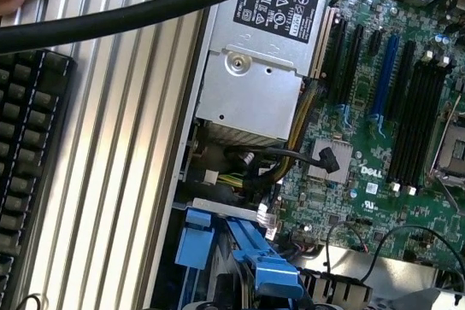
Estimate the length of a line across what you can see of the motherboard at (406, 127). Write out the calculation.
Real size ~ 26.0 cm
Opposite edges: (390, 228), (426, 6)
Apparent size = sqrt((426 - 390)**2 + (228 - 6)**2) = 225 px
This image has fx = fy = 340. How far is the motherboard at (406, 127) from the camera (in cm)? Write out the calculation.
Depth = focal length * real size / apparent size = 340 * 26.0 / 225 = 39.3 cm
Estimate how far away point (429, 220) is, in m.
0.402
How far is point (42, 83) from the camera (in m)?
0.334
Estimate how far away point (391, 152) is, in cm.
38.9
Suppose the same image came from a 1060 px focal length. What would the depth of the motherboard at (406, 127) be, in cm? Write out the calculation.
Depth = focal length * real size / apparent size = 1060 * 26.0 / 225 = 122.5 cm
